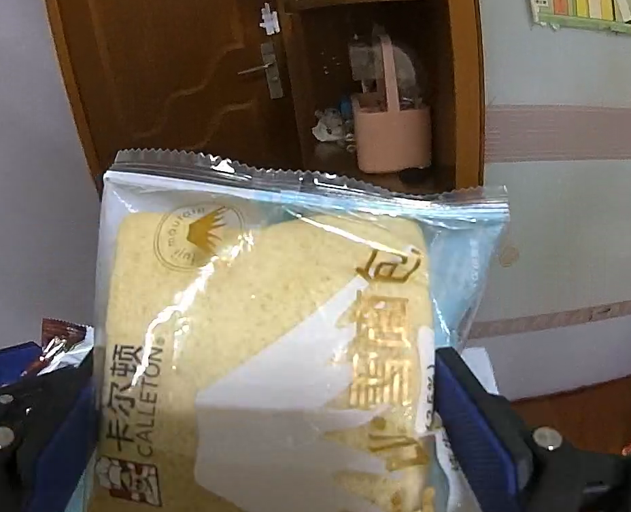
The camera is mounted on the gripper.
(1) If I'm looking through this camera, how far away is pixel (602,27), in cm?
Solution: Estimated at 57.3 centimeters.
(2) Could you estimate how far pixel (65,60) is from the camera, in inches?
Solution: Around 47.8 inches.
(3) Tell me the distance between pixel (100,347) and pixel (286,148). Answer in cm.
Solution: Looks like 138.0 centimeters.
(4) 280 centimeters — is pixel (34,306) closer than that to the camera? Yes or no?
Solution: yes
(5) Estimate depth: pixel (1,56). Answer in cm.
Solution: Roughly 92.0 centimeters.
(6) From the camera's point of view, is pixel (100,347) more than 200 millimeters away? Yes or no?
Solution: no
